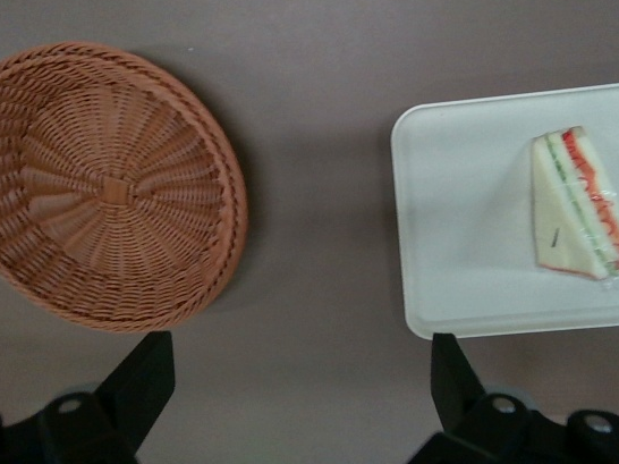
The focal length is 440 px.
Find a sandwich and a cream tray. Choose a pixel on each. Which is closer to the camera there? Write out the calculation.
Sandwich: at (579, 203), depth ≈ 38.8 cm
Cream tray: at (460, 203), depth ≈ 45.8 cm
Compare the depths: 38.8 < 45.8
Closer to the camera: sandwich
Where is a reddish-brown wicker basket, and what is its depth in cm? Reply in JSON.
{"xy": [98, 186], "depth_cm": 46.1}
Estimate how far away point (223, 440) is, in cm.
57.3
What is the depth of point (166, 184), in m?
0.454
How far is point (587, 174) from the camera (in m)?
0.399
